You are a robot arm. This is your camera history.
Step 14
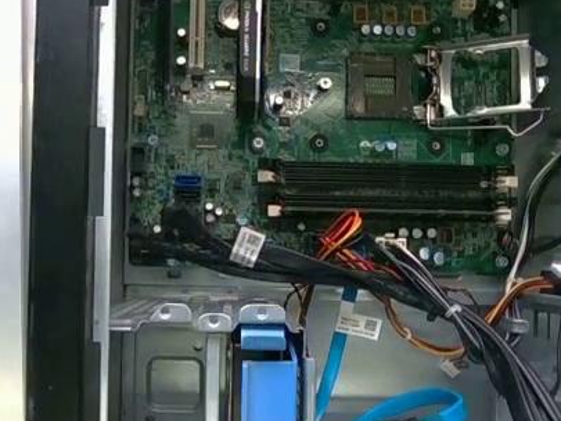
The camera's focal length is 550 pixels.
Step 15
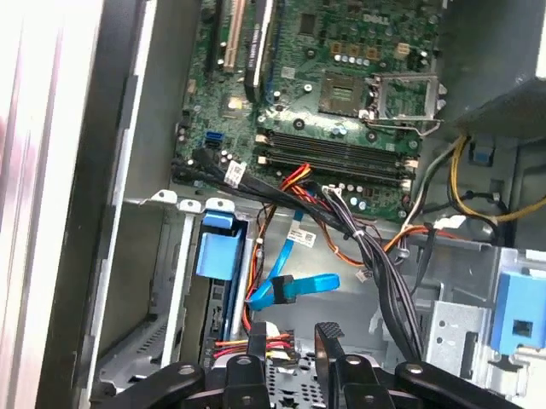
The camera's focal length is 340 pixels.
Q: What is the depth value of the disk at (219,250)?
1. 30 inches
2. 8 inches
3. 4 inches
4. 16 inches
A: 2. 8 inches
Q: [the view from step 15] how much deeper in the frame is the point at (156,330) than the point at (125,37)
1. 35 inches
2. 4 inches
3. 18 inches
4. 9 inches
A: 2. 4 inches
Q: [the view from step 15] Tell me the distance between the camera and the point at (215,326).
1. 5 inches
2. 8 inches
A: 2. 8 inches
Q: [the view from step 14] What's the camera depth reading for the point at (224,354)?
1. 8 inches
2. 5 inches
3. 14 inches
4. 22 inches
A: 1. 8 inches
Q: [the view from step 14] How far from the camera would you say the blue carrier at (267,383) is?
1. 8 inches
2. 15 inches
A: 1. 8 inches
